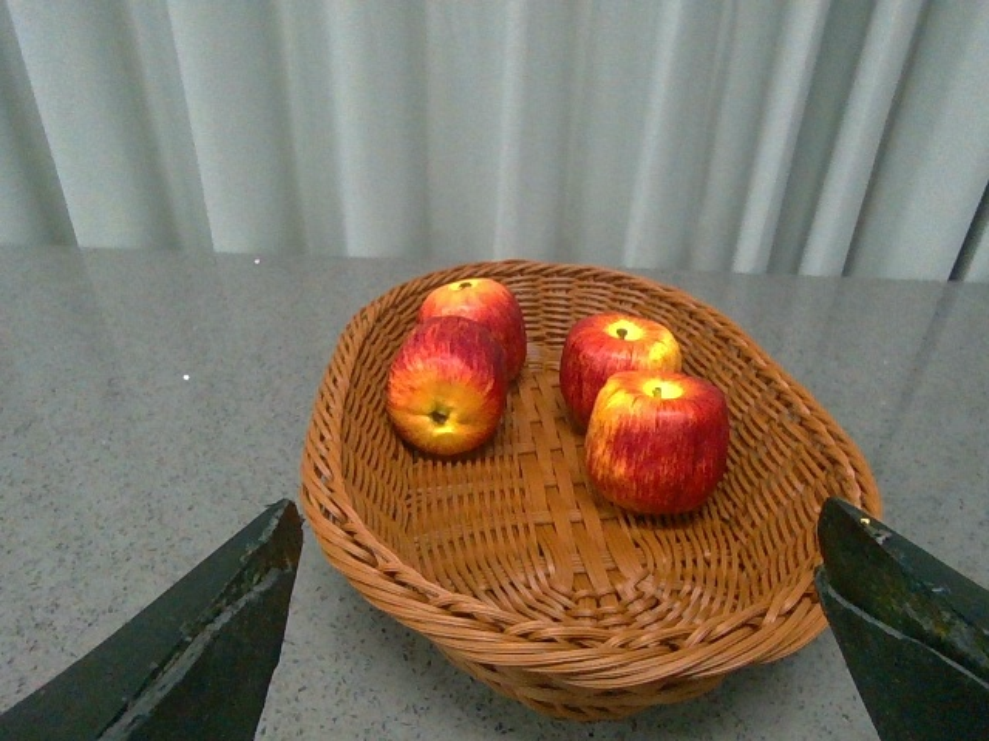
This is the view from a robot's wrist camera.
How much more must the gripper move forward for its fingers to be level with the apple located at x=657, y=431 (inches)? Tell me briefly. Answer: Roughly 5.7 inches.
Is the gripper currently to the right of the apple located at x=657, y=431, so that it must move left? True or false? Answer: false
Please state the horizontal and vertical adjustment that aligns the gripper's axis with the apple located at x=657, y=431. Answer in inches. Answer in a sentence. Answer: The gripper should go 2.5 inches to the right and 3.4 inches down.
